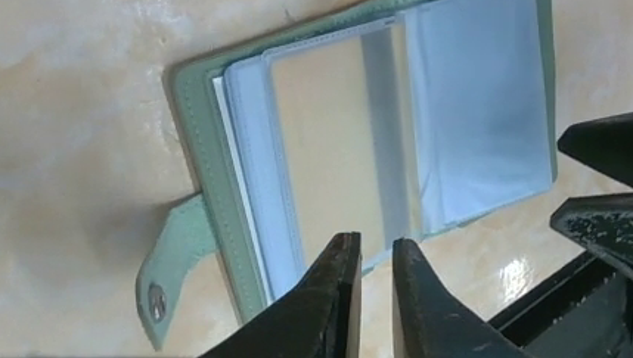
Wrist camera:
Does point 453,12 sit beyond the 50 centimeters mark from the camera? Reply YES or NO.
NO.
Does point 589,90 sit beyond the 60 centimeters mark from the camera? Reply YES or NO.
NO.
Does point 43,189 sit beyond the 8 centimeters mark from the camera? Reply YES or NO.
YES.
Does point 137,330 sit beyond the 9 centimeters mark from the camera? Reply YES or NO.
YES.
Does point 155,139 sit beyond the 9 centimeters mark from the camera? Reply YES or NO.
YES.
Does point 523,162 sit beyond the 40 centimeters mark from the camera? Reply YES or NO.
NO.
